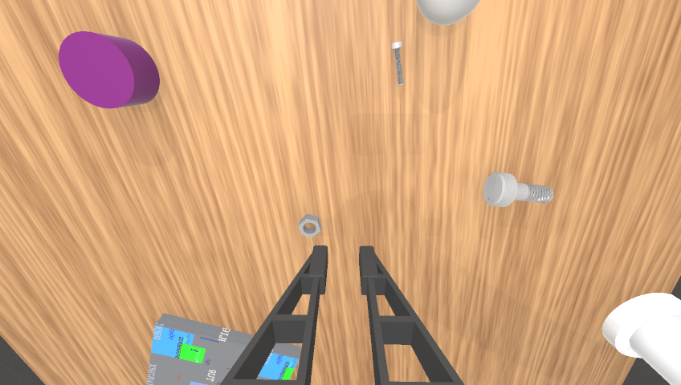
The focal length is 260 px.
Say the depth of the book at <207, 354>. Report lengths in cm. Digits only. 31.9
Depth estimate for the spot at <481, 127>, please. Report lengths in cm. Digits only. 22.8
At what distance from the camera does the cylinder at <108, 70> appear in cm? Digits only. 18.1
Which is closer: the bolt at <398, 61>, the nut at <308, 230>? bolt
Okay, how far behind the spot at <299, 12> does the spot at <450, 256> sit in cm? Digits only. 9.1
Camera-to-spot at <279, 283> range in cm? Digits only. 29.6
